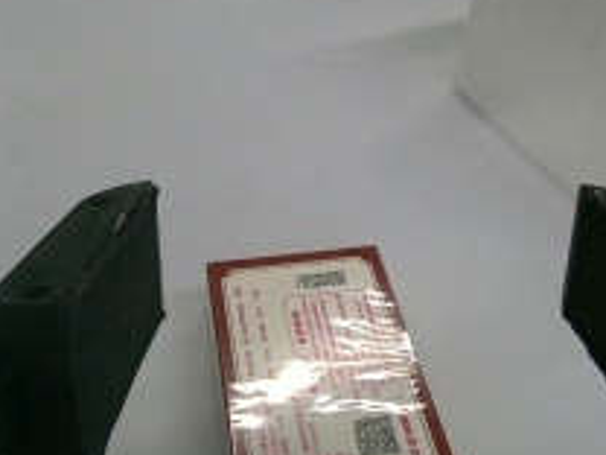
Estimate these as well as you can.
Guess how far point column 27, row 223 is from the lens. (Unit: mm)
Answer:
244 mm
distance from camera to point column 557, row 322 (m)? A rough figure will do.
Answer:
0.24 m
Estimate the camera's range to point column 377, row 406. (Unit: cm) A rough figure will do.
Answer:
18 cm
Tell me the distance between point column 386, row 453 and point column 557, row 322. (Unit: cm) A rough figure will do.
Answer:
10 cm
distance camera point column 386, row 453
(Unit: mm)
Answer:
174 mm
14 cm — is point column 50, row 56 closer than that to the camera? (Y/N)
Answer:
N
